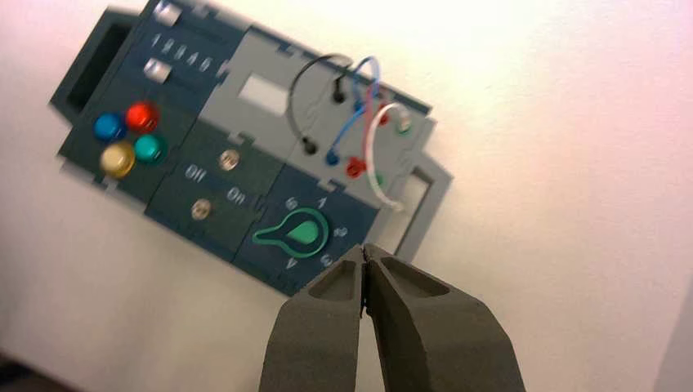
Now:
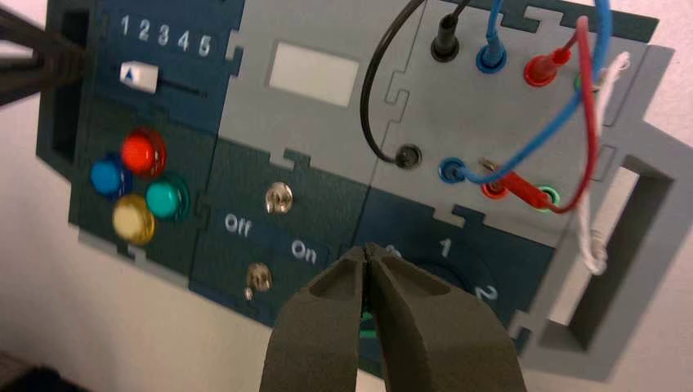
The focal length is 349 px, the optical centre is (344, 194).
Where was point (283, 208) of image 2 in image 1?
[229, 166]
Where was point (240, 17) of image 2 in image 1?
[233, 54]
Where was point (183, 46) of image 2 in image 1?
[192, 60]
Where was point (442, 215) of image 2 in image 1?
[322, 184]
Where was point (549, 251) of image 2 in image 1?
[376, 210]
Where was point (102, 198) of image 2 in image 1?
[97, 140]
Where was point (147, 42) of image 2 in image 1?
[168, 52]
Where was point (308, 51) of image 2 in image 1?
[267, 82]
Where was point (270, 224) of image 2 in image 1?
[218, 175]
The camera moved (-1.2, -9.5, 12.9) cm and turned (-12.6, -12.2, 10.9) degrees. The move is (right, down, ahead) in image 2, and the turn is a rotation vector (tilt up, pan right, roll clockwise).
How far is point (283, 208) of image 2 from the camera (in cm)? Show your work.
Match in image 1: (229, 166)
Lens distortion: small
Without the rotation = (229, 166) rotated by (12.6, 12.2, -10.9) degrees = (294, 105)
Parallax in y = 105 - 208 = -103 px
Pixels from centre = 105 - 194 = -89 px
Depth = (focal length * move down - pixels from centre * move ahead) / parallax = (349 * (-9.5) - (-89) * 12.9) / (-103) = (-3315.5 - (-1148.1)) / (-103) = -2167.4 / (-103) = 21.0 cm
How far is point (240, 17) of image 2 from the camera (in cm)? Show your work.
Match in image 1: (233, 54)
Lens distortion: small
Without the rotation = (233, 54) rotated by (12.6, 12.2, -10.9) degrees = (270, -15)
Parallax in y = -15 - 17 = -32 px
Pixels from centre = -15 - 194 = -209 px
Depth = (focal length * move down - pixels from centre * move ahead) / parallax = (349 * (-9.5) - (-209) * 12.9) / (-32) = (-3315.5 - (-2696.1)) / (-32) = -619.4 / (-32) = 19.4 cm
